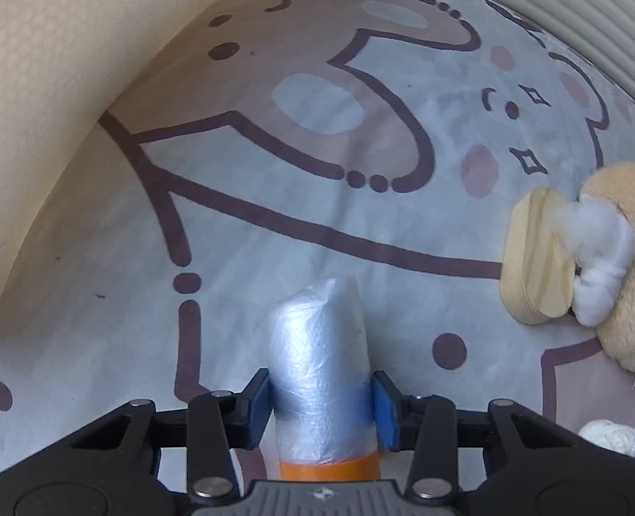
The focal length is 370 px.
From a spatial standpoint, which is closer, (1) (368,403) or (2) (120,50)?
(1) (368,403)

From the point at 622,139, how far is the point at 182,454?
0.504 metres

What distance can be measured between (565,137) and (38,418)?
446 mm

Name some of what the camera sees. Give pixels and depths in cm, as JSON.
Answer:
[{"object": "yarn ball", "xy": [617, 436], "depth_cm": 13.1}, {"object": "cartoon-print cloth", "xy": [273, 226], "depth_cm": 20.0}, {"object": "cream foam sheet", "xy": [49, 103], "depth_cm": 16.1}]

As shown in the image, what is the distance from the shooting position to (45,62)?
0.139m

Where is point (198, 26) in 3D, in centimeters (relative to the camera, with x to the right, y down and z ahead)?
(-10.2, -20.4, 26.7)

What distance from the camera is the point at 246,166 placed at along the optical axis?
0.213m

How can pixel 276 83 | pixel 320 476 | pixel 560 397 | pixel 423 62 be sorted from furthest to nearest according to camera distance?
pixel 423 62 > pixel 276 83 > pixel 560 397 > pixel 320 476

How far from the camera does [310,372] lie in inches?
4.98

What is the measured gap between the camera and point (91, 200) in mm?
198

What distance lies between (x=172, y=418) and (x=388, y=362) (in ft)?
0.387

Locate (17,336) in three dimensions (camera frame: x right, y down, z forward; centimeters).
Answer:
(-17.6, 4.1, 16.1)

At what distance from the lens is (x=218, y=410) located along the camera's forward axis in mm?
91

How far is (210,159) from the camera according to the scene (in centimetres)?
21.3

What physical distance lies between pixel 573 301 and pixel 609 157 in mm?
217

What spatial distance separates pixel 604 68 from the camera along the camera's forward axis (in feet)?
1.110

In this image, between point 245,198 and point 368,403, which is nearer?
point 368,403

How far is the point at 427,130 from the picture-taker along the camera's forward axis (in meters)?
0.241
